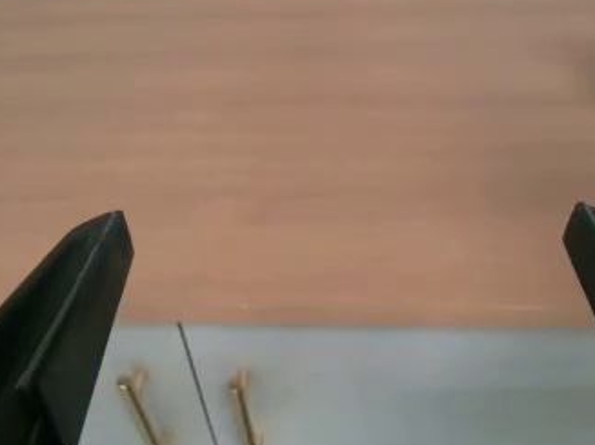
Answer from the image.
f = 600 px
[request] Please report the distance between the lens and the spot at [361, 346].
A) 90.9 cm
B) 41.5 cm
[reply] B)
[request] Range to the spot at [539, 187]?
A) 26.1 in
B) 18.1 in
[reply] B)
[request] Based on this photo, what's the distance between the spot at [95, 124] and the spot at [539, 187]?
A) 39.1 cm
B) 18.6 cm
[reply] A)
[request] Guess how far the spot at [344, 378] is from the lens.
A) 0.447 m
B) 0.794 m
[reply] A)
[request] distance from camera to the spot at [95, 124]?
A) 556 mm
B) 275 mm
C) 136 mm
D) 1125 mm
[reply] A)
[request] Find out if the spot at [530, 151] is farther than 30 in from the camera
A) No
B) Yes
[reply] A)
